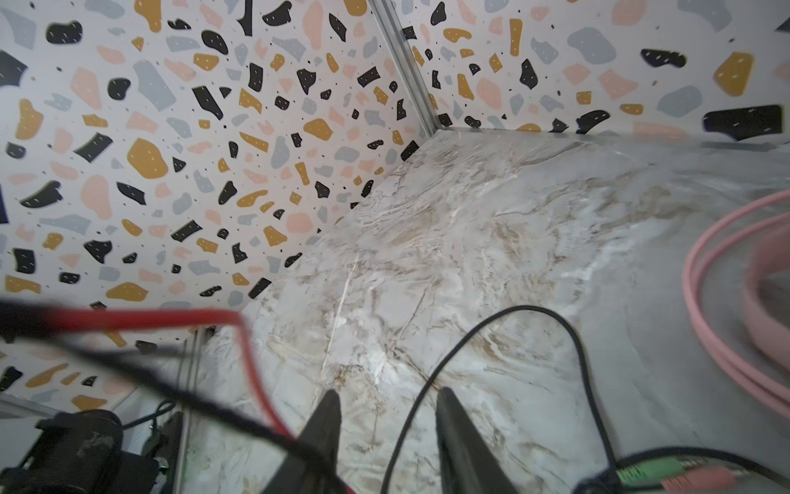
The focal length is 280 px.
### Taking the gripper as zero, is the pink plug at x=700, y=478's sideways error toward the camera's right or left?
right

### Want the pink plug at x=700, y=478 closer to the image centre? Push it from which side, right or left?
right

